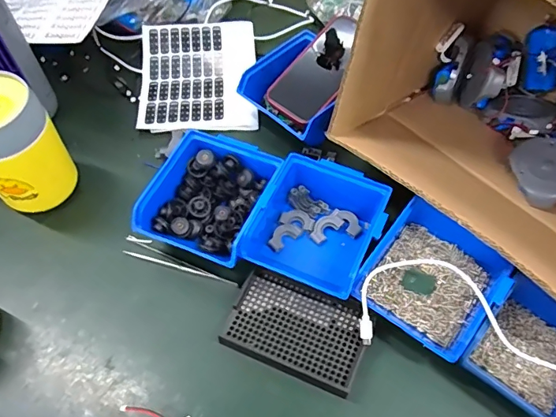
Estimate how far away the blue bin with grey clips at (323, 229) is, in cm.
47.7
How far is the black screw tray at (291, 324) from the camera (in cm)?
44.1
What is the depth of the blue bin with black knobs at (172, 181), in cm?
48.8
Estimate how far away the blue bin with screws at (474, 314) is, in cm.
43.8
